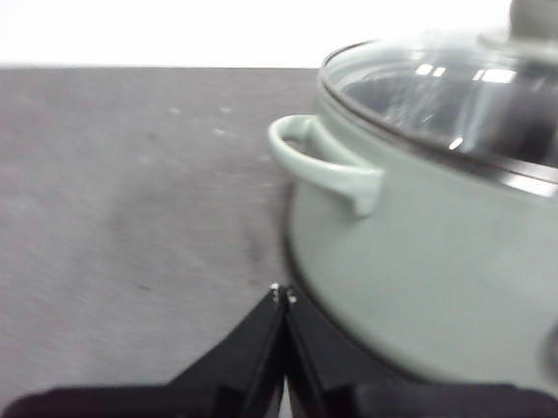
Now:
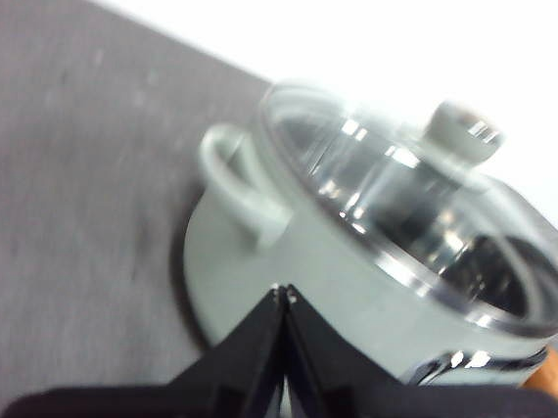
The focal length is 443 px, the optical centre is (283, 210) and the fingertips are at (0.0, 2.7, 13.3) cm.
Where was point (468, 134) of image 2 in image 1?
out of view
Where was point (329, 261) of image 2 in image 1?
[446, 201]
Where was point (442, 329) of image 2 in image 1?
out of view
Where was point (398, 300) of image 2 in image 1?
[543, 216]
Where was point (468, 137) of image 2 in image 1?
out of view
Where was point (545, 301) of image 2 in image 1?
out of view
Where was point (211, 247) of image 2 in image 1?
[315, 229]
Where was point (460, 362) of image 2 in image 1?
out of view
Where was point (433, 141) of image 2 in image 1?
[522, 37]
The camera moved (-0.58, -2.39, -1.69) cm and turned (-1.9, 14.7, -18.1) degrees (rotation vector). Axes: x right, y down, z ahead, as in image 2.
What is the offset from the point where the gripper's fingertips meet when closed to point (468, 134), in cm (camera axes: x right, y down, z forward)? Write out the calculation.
Match in image 1: out of view, so can't triangulate
Depth by eye ≈ 26.3 cm
Right of the camera = (x - centre x) * depth / focal length = (468 - 283) * 26.3 / 443 = 11.0 cm
Down from the camera = (y - centre y) * depth / focal length = (134 - 210) * 26.3 / 443 = -4.5 cm
From the fingertips = (right, down, depth) - fingertips = (11.0, -4.5, 26.3) - (0.0, 2.7, 13.3) = (11.0, -7.2, 13.0) cm
If I closed now, would that point be between the fingertips? no
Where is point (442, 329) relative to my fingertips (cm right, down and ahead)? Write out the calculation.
Match in image 1: out of view, so can't triangulate
Depth by eye ≈ 20.9 cm
Right of the camera = (x - centre x) * depth / focal length = (442 - 283) * 20.9 / 443 = 7.5 cm
Down from the camera = (y - centre y) * depth / focal length = (329 - 210) * 20.9 / 443 = 5.6 cm
From the fingertips = (right, down, depth) - fingertips = (7.5, 5.6, 20.9) - (0.0, 2.7, 13.3) = (7.5, 2.9, 7.6) cm
If I closed now, would that point be between the fingertips? no
